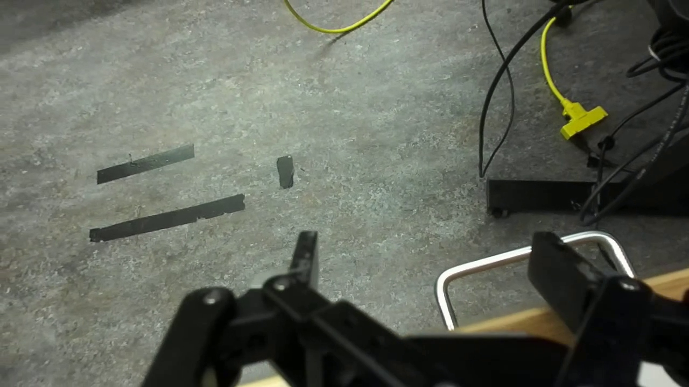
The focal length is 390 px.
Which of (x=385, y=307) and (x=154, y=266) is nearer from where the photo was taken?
(x=385, y=307)

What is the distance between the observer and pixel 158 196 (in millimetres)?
1186

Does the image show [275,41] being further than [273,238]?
Yes

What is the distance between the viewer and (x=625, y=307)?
9.9cm

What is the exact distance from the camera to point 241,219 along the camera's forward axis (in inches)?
43.59

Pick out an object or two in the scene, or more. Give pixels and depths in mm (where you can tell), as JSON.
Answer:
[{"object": "metal handle", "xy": [490, 263]}, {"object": "floor", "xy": [377, 123], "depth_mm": 1113}]

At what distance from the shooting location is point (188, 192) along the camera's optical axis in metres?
1.172

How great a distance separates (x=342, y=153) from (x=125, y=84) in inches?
32.52

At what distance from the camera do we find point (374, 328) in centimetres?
9.0

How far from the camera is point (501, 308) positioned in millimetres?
898

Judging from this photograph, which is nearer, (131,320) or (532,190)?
(532,190)

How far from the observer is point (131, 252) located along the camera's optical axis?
3.750ft

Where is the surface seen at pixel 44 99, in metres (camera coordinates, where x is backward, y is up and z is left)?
(-1.384, 0.333, 1.054)

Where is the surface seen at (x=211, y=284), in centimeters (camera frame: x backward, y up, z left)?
(-106.7, -24.4, 36.2)

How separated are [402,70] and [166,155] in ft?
2.524

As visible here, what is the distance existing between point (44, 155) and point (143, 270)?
579 millimetres

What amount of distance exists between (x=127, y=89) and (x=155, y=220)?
0.501 meters

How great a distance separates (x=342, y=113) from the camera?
45.26 inches
